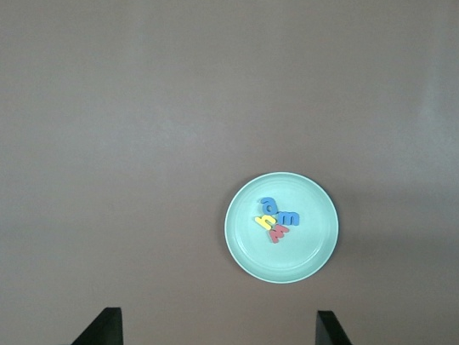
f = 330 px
With respect to the fingers, the small yellow letter at [264, 223] is located on the right.
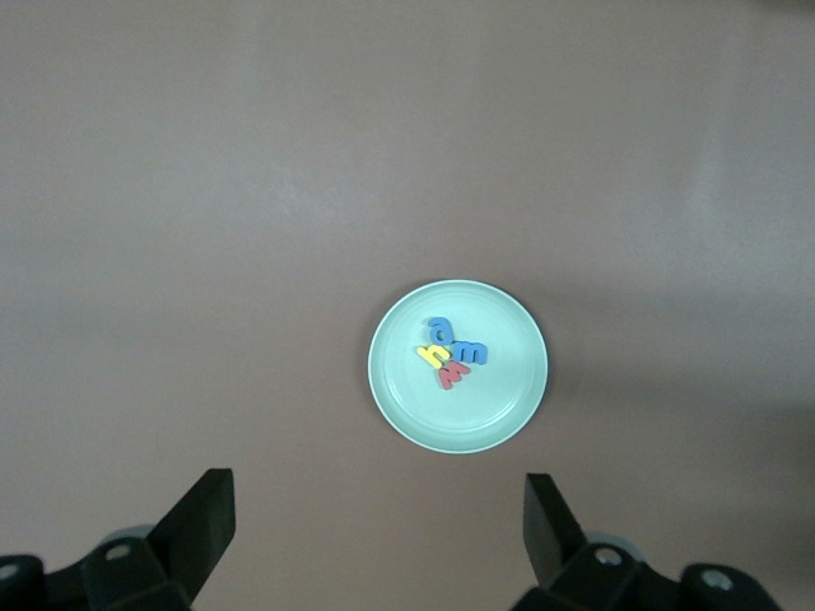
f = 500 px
With respect to the fingers, the pale mint-green plate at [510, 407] is located on the right.
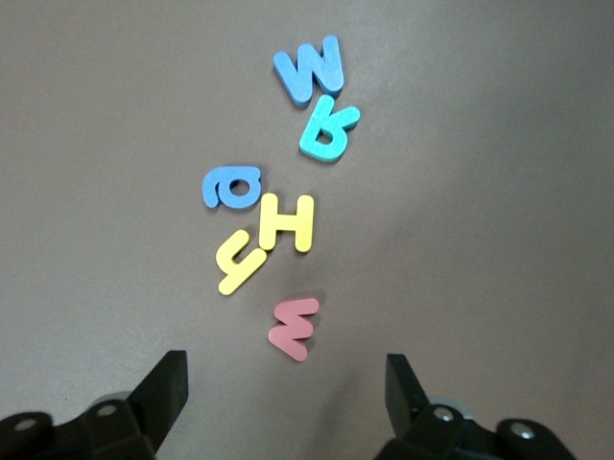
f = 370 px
With respect to the fingers, the small yellow letter is located on the left.
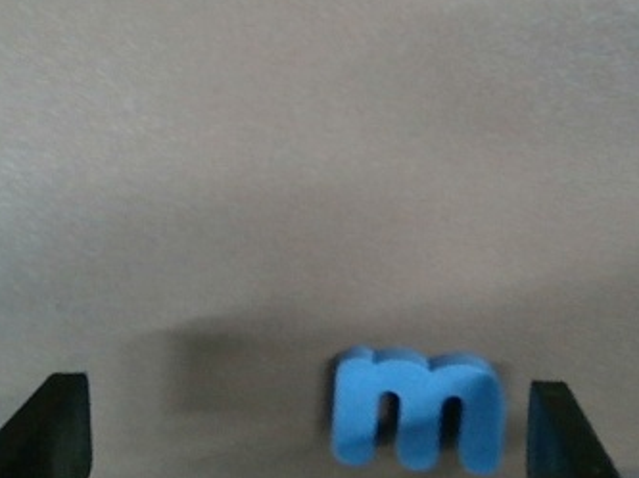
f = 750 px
With respect to the fingers, the small blue m-shaped lowercase letter at [415, 409] is located on the right.
